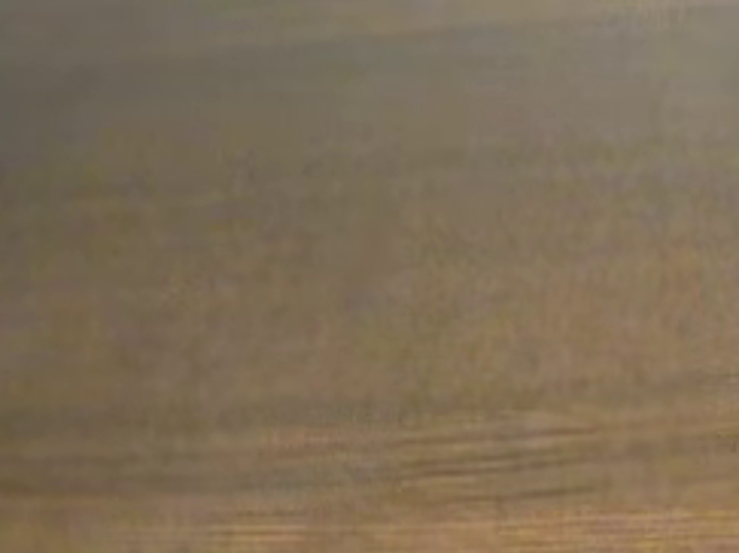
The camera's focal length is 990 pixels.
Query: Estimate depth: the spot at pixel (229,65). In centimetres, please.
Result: I'd estimate 49.5 cm.
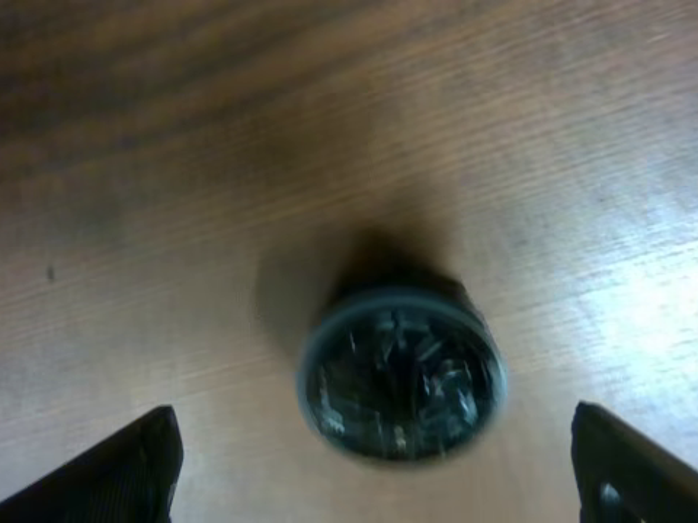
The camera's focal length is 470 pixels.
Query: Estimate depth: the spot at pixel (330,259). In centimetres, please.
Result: I'd estimate 13.1 cm.
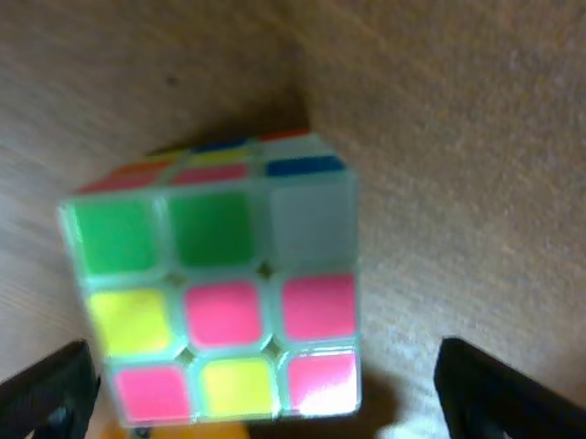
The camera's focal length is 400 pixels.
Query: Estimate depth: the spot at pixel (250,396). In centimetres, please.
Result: I'd estimate 8.7 cm.
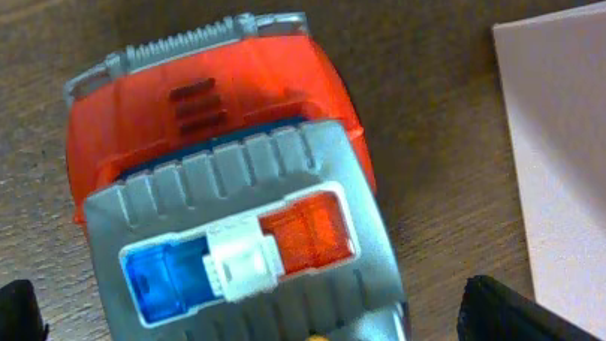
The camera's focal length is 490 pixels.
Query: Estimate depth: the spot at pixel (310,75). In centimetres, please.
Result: I'd estimate 8.4 cm.
